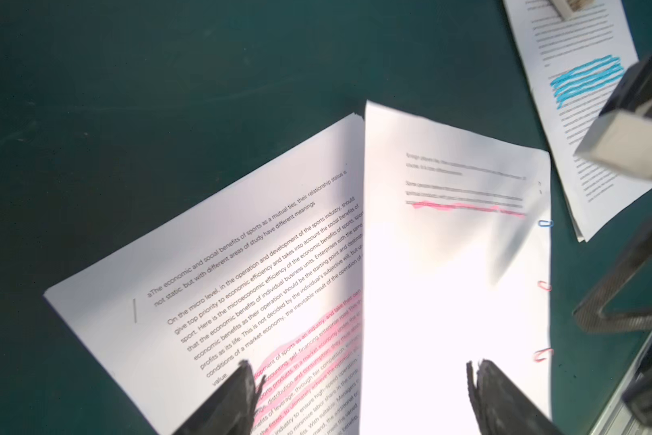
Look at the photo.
Seen from the wrist camera, should the robot steer its gripper left or right to approach the red paperclip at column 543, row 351? right
Which side should I shove the red paperclip from, right or left, so it slides out of the frame across the closer side edge? left
